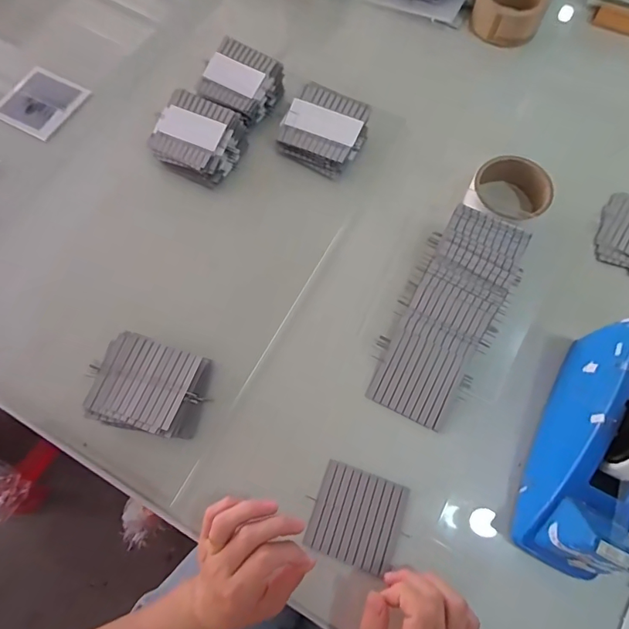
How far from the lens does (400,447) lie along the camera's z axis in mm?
435

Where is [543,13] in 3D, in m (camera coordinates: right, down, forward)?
(0.314, -0.412, 0.612)

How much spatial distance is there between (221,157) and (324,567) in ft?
1.474

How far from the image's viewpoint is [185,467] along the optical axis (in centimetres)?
42.6

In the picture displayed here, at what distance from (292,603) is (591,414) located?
297 millimetres

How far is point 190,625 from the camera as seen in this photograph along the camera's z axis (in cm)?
36.8

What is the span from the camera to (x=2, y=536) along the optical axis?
3.441ft

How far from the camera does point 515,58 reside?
2.064 ft

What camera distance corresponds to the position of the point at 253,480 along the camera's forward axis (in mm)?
431

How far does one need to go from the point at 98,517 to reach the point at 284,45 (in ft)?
3.579

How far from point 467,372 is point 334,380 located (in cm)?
13.3

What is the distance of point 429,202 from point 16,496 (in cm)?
78.6

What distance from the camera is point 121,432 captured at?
438 millimetres

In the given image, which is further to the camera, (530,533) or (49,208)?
(49,208)

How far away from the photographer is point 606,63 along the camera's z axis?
2.037 feet

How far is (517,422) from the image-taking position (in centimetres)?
43.8

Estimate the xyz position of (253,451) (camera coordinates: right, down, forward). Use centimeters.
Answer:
(-5.9, 13.5, 43.8)

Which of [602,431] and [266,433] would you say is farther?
[266,433]

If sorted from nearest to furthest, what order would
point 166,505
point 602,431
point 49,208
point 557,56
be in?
point 602,431 < point 166,505 < point 49,208 < point 557,56

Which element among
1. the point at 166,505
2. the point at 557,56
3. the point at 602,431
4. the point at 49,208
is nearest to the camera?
the point at 602,431

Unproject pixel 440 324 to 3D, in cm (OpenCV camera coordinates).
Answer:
(12.8, 1.0, 45.5)

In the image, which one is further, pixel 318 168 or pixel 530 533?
pixel 318 168

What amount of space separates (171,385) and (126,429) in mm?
59
